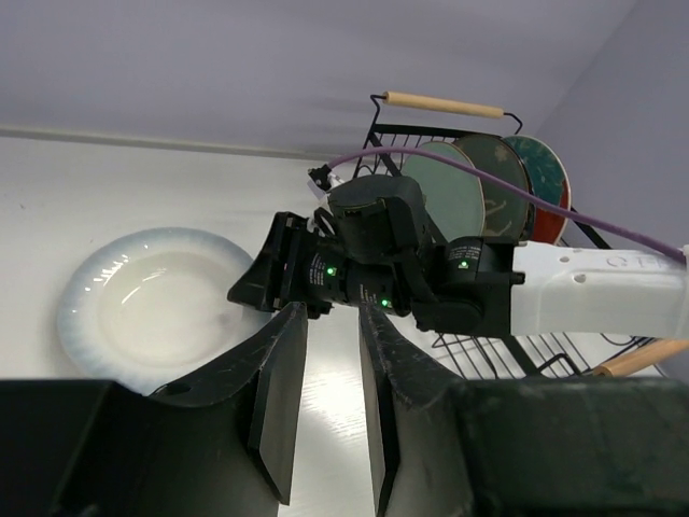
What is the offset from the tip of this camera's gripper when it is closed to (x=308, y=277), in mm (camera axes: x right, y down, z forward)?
(-30, -5, 233)

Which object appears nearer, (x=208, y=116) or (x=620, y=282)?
(x=620, y=282)

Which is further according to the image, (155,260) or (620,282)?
(155,260)

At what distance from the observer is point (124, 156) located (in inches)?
23.81

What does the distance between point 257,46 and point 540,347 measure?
0.625 meters

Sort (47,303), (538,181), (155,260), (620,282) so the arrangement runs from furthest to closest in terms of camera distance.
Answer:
(538,181), (155,260), (47,303), (620,282)

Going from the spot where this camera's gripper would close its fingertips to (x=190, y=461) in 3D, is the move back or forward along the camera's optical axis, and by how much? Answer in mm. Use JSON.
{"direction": "back", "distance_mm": 97}

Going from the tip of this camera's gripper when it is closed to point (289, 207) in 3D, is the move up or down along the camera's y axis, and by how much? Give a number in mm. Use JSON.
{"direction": "up", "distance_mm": 105}

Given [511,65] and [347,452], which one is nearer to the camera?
[347,452]

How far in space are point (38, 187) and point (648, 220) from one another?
3.214ft

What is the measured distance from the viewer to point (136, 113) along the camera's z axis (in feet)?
2.070

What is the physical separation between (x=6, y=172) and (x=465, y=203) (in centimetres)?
58.2

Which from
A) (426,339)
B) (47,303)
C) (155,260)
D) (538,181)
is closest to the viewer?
(47,303)

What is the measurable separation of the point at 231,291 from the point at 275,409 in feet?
1.216

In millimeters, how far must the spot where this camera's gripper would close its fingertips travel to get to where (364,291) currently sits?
197

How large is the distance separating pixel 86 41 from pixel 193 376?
0.635 meters

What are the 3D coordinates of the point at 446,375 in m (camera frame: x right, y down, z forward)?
(0.019, 0.021, 0.081)

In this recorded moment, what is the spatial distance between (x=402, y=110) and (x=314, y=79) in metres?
0.161

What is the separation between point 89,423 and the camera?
33 mm

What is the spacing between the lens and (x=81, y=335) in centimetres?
39.0

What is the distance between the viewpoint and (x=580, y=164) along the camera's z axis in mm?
884

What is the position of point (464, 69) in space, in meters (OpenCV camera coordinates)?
(0.215, -0.358, 0.768)

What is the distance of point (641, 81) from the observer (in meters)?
0.776

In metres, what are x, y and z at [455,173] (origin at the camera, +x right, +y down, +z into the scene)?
(0.147, -0.123, 0.571)

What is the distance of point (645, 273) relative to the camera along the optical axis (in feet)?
0.923

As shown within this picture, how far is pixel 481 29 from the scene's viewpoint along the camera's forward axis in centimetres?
71.7

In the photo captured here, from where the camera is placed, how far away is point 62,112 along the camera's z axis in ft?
1.955
